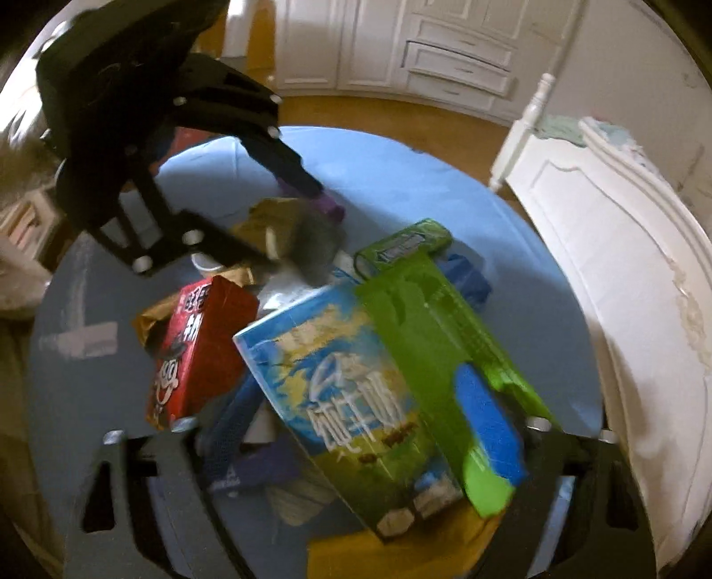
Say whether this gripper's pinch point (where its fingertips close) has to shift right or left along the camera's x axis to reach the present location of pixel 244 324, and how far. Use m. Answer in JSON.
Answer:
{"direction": "left", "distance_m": 0.062}

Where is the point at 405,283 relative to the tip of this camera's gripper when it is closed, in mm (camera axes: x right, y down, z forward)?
(27, -44, 27)

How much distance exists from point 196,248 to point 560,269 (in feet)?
1.014

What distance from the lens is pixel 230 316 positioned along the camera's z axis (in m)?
0.133

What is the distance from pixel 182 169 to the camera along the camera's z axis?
9.47 inches

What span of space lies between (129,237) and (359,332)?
11.9cm

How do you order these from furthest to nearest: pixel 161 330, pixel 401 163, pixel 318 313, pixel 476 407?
pixel 401 163 → pixel 161 330 → pixel 318 313 → pixel 476 407

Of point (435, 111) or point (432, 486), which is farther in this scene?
point (435, 111)

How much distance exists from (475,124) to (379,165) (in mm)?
2028

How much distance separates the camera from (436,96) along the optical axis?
1.613m

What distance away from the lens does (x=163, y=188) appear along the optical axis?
22.7 cm

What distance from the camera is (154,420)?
10.3 centimetres

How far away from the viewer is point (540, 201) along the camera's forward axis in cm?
84.9

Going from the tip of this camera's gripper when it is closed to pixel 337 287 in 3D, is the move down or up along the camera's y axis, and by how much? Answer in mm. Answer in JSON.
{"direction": "up", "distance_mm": 40}

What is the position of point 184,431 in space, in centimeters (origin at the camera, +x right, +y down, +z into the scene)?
(-5.1, 4.0, 6.2)

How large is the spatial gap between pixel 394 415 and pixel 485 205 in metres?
0.237

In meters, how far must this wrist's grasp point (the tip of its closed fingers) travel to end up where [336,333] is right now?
0.035

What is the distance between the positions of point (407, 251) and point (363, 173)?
0.392 feet

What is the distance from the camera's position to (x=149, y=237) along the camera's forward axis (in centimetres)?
19.9

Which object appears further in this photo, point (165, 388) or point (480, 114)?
point (480, 114)

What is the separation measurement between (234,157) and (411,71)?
1.928 meters

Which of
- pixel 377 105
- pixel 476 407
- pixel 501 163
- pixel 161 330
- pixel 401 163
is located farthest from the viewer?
pixel 377 105

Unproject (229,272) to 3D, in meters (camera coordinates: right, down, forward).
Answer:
(-0.089, -0.017, 0.179)

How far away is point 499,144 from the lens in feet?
5.095

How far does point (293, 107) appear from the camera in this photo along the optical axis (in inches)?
57.09

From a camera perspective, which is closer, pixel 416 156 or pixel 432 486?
pixel 432 486

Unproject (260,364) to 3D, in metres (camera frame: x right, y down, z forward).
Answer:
(-0.036, 0.025, 0.096)
